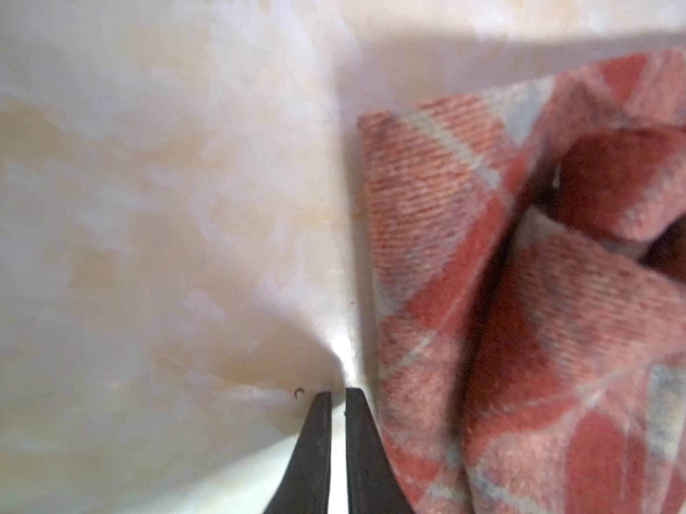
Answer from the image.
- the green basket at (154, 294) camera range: No green basket in this image
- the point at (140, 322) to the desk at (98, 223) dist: 2.4 cm
